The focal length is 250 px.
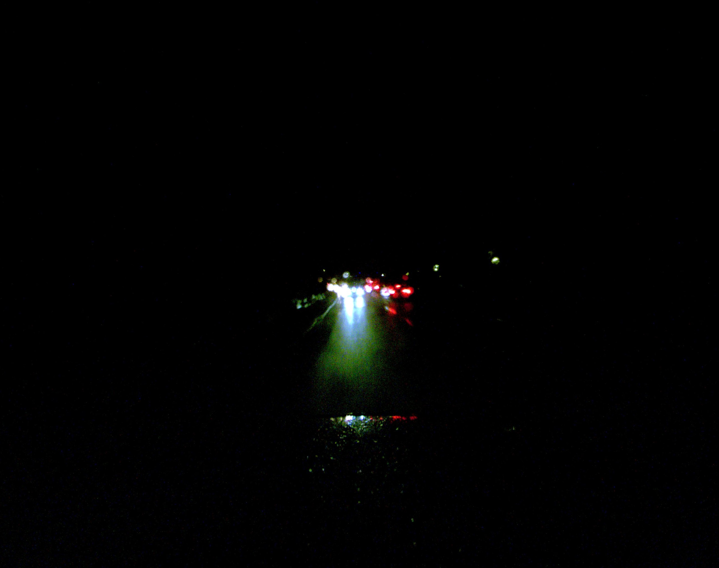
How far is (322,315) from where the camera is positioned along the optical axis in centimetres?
1271

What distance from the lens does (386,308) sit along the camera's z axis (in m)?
15.7

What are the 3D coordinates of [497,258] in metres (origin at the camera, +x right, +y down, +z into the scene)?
(34.01, -6.97, 62.90)

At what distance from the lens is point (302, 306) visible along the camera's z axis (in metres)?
15.5

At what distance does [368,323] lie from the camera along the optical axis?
1018 centimetres

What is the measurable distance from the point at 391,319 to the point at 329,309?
580 cm

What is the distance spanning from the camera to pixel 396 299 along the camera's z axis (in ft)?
67.4

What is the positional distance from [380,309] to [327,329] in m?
6.27

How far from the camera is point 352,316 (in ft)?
43.3

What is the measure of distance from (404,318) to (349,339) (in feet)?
13.1

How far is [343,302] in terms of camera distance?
2373 cm

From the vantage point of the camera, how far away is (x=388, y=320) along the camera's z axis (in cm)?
1074

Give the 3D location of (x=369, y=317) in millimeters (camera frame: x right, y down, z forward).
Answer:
(411, 1543, 12591)

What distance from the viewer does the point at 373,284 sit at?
140 feet

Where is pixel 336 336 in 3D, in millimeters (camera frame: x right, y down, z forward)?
(-810, 1640, 8448)
